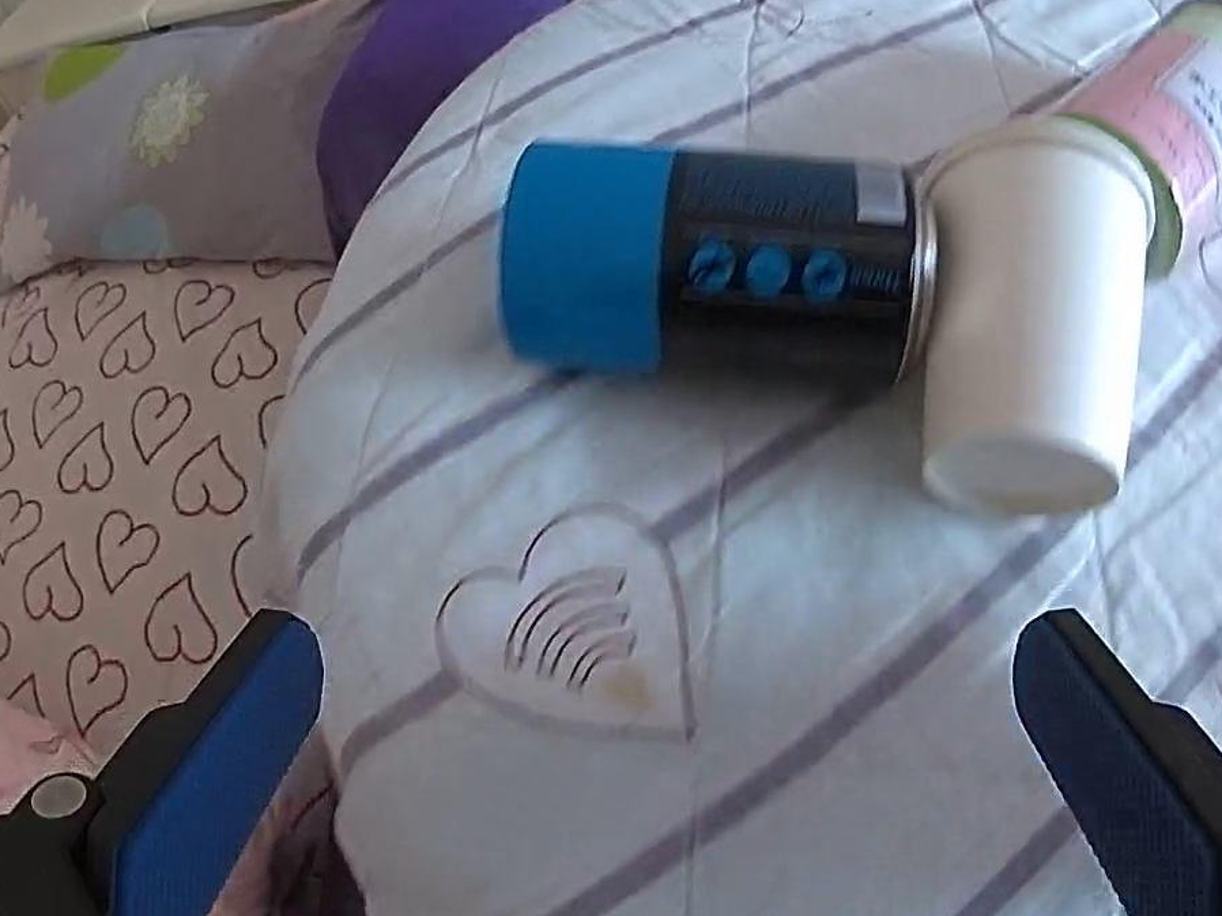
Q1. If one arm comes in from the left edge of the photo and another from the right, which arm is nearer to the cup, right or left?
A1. Right.

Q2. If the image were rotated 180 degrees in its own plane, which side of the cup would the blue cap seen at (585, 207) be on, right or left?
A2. Right.

